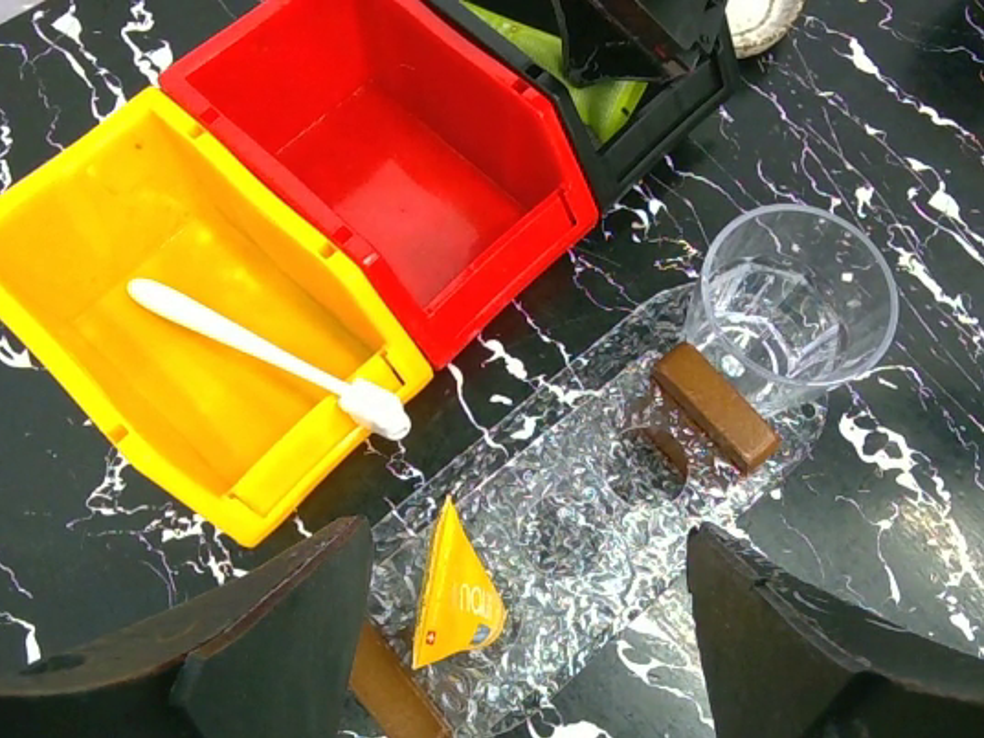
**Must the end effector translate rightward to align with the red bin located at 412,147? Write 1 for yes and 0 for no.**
0

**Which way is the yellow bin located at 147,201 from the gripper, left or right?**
I'm going with left.

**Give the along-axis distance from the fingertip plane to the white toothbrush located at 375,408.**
Approximately 13.6 cm.

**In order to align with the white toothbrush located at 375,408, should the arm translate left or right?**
left

